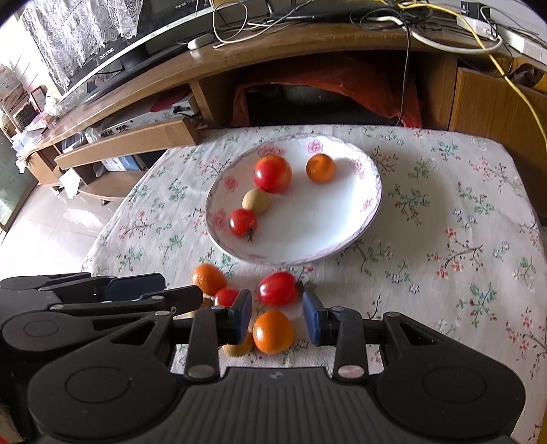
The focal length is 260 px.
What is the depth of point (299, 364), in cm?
18.8
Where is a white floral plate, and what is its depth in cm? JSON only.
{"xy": [308, 222], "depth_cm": 25.7}
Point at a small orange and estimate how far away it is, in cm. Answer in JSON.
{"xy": [272, 329], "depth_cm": 18.5}
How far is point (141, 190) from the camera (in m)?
0.376
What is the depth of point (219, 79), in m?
0.399
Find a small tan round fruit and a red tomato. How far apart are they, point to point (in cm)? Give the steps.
Small tan round fruit: at (257, 199), depth ≈ 26.2 cm
Red tomato: at (272, 170), depth ≈ 26.5 cm
Gap in the image plane ≈ 3.6 cm
Depth gap = 26.5 - 26.2 = 0.3 cm
Total distance = √(gap in the image plane² + depth gap²) = √(3.6² + 0.3²) = 3.6 cm
